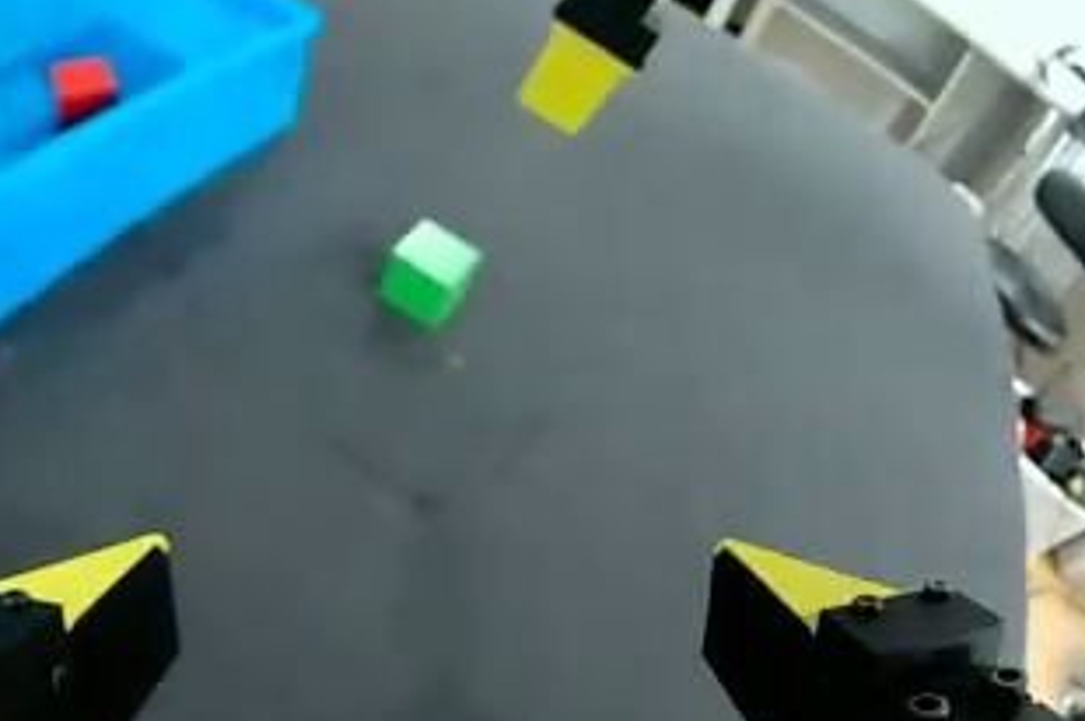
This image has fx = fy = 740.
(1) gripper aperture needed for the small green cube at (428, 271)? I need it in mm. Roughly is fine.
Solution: 36
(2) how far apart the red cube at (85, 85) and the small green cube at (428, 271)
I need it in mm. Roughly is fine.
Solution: 191
